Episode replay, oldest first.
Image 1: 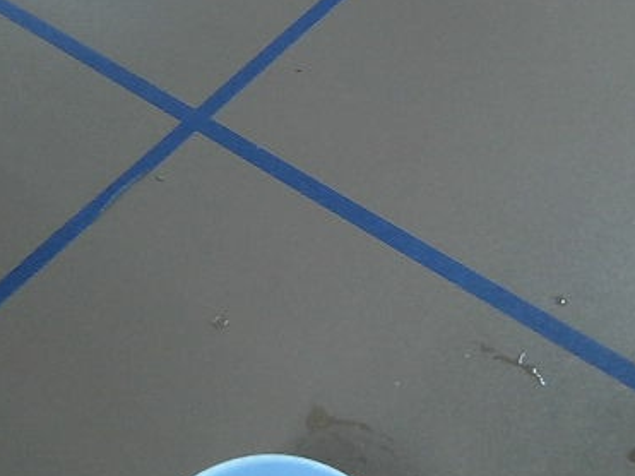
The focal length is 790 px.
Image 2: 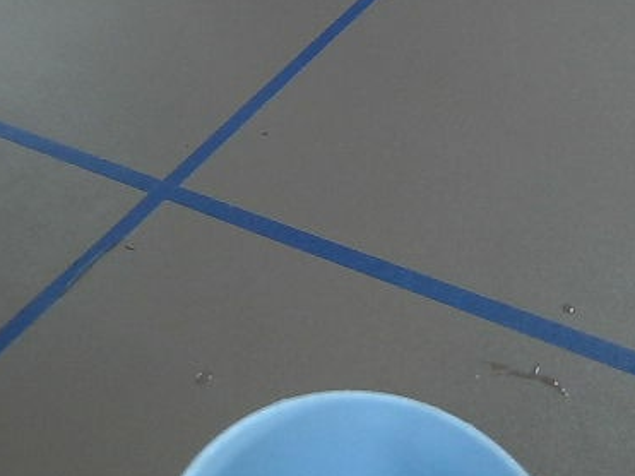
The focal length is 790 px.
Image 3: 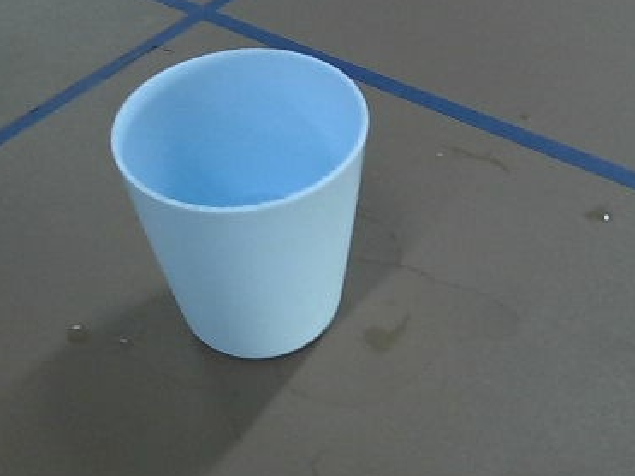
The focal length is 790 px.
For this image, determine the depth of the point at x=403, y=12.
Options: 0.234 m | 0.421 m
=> 0.421 m
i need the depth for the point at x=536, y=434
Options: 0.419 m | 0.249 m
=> 0.249 m
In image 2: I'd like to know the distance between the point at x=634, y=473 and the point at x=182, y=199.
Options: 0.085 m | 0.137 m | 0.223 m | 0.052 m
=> 0.223 m
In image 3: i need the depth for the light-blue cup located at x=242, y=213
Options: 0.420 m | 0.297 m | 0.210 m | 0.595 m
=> 0.210 m
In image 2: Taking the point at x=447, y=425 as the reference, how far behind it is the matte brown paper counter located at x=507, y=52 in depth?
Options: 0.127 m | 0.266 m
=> 0.266 m
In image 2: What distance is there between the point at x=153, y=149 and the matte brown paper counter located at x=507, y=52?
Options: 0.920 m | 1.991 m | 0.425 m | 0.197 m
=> 0.197 m
